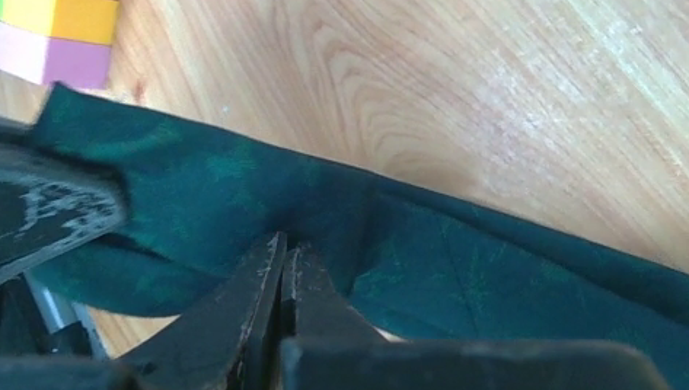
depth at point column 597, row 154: 174 millimetres.
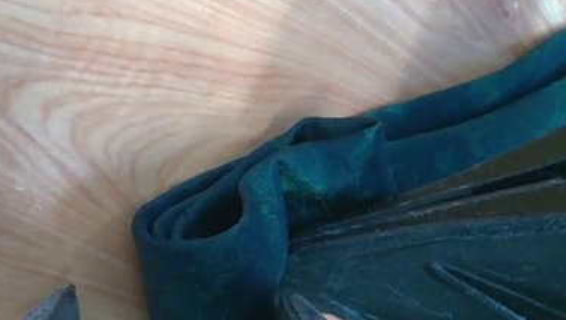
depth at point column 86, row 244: 148 millimetres.
